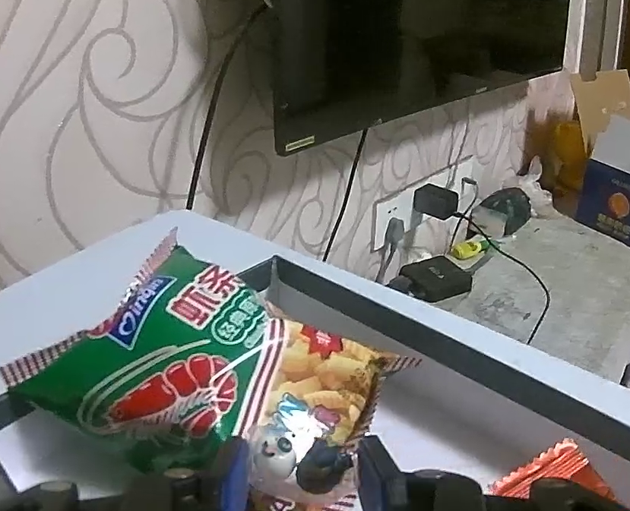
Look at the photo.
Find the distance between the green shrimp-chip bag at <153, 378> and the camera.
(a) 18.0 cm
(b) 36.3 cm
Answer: (a) 18.0 cm
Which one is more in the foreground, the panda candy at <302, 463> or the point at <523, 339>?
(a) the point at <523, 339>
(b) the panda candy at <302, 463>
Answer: (b) the panda candy at <302, 463>
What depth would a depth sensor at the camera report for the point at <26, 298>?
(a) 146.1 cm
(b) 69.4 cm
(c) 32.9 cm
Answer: (c) 32.9 cm
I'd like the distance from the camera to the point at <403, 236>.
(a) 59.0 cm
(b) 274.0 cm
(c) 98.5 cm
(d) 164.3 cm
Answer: (c) 98.5 cm
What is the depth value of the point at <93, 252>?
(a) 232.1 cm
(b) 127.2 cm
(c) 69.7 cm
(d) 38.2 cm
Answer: (d) 38.2 cm
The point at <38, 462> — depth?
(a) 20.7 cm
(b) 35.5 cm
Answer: (a) 20.7 cm
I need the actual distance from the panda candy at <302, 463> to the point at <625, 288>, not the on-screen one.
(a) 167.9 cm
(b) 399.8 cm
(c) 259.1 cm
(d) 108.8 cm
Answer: (d) 108.8 cm
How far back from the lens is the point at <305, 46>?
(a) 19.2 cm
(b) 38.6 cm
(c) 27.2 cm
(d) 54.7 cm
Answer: (d) 54.7 cm
